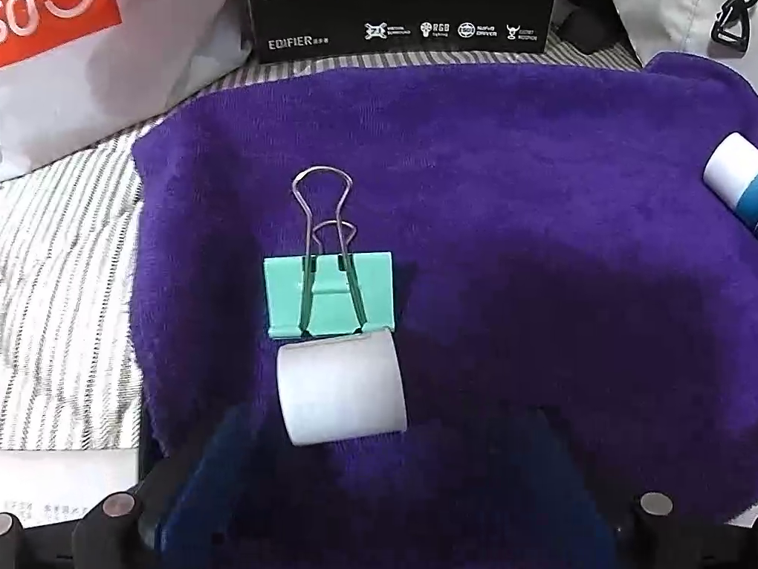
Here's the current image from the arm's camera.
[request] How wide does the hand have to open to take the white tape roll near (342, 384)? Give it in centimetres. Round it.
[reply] 3 cm, roughly.
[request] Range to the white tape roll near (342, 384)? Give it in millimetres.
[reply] Roughly 114 mm.
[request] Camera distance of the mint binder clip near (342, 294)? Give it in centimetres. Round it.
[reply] It's 15 cm away.
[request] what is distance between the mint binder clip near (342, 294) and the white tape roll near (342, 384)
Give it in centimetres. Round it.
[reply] It's about 4 cm.
